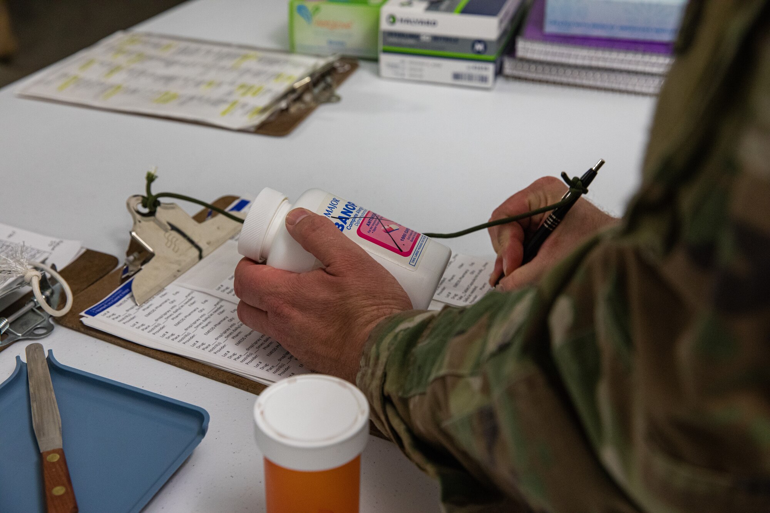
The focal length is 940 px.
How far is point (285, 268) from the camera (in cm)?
53.0
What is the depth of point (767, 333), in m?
0.328
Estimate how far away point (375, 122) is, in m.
0.805
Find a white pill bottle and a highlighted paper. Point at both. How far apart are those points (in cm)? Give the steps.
White pill bottle: pixel (358, 227), depth ≈ 53.3 cm
Highlighted paper: pixel (176, 78), depth ≈ 86.0 cm
Gap in the image plane ≈ 23.0 cm
Depth gap = 86.0 − 53.3 = 32.7 cm
Straight-line distance = √(gap in the image plane² + depth gap²) = √(23.0² + 32.7²) = 40.0 cm
